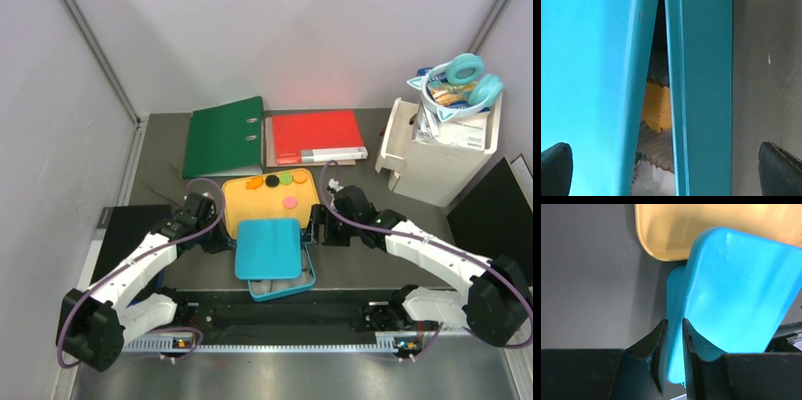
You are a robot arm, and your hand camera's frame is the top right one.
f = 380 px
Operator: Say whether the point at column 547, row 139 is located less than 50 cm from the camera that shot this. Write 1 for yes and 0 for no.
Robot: 1
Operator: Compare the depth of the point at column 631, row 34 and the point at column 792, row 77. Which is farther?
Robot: point at column 792, row 77
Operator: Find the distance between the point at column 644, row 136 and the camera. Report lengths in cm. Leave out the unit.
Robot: 24.6
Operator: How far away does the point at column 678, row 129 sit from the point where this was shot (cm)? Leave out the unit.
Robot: 18.4
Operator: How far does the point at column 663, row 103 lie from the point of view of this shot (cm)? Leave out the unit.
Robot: 22.8
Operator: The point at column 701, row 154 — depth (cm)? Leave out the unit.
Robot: 20.6
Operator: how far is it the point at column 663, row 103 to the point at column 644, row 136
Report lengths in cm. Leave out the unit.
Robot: 3.1
